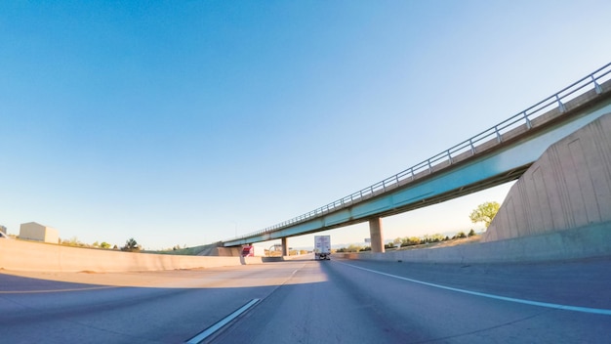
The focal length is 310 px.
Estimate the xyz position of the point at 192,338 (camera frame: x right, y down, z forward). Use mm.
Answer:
(-1500, 2214, 4105)

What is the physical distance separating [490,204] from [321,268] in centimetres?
7073

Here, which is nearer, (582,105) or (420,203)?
(582,105)

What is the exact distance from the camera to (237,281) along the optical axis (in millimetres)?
13898

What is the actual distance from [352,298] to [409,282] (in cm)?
394

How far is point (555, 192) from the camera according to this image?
47.8 ft

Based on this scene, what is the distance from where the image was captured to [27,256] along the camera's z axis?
39.9 ft

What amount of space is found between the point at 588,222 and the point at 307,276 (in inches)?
509

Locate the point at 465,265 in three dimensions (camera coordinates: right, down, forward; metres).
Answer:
(9.30, 5.43, 17.98)

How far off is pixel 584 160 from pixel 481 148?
1032 cm

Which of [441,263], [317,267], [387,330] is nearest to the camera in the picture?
[387,330]

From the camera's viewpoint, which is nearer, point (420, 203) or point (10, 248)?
point (10, 248)

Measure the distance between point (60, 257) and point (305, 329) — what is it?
14.0 meters

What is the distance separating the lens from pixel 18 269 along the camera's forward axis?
1165 cm

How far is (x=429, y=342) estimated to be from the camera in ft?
12.0

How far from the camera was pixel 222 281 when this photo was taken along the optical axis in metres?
13.8

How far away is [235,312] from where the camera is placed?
20.2 ft

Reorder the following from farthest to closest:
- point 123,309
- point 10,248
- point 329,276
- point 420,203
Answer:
point 420,203, point 329,276, point 10,248, point 123,309

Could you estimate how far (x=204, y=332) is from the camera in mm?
4410

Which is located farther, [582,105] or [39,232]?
[39,232]

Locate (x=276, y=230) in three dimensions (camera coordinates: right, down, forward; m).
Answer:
(-7.34, 14.81, 78.69)

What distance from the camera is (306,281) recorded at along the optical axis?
1351 centimetres

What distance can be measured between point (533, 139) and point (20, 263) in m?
27.4
